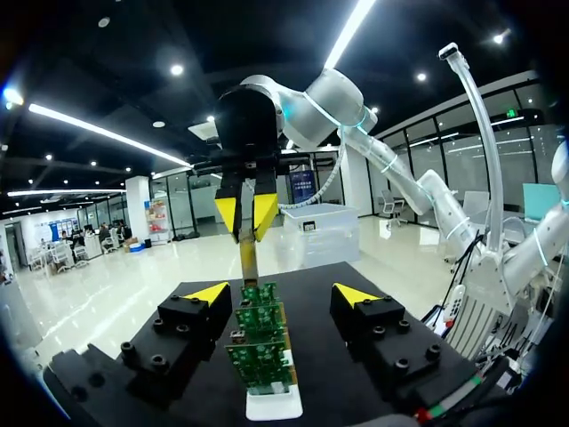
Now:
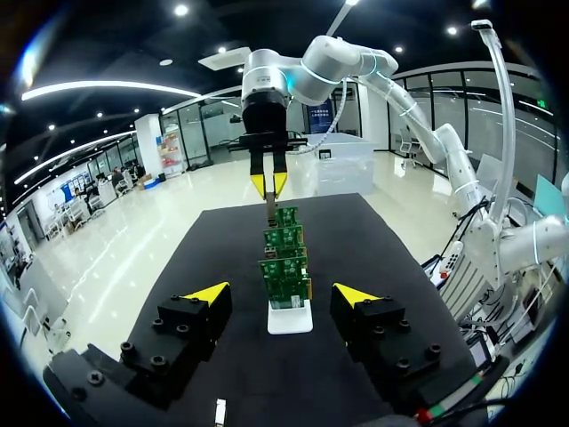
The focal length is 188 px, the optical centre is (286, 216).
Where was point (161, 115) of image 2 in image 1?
[151, 179]
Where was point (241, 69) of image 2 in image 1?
hidden
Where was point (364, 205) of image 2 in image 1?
[353, 271]
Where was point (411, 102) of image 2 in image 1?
[392, 156]
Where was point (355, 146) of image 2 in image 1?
[339, 214]
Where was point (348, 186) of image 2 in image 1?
[335, 256]
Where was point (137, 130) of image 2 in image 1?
[127, 190]
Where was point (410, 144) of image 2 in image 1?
[393, 204]
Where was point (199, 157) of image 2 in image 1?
[185, 228]
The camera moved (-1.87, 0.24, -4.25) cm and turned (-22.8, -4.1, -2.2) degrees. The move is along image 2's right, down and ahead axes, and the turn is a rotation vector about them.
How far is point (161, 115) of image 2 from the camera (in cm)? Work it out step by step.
Match in image 1: (151, 179)
Lens distortion: too large to triangulate
Depth ~ 432.5 cm
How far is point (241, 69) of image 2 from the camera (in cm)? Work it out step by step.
Match in image 1: hidden, so can't triangulate
Depth ~ 341.7 cm
